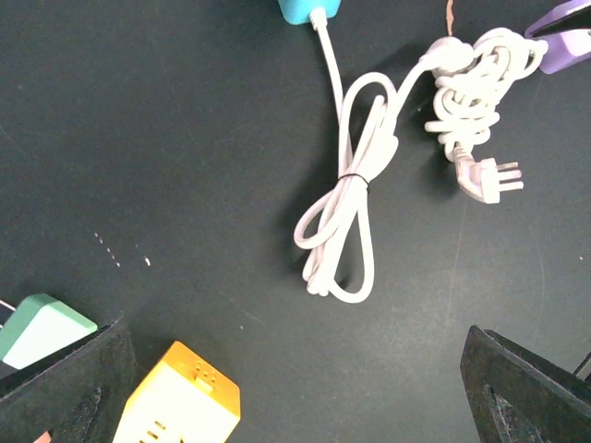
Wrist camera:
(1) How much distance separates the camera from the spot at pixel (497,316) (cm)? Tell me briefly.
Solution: Roughly 30.9 cm from the viewpoint.
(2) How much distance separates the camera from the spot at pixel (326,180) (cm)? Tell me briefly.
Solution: Roughly 29.5 cm from the viewpoint.
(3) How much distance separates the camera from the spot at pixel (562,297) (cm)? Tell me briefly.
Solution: Roughly 32.2 cm from the viewpoint.
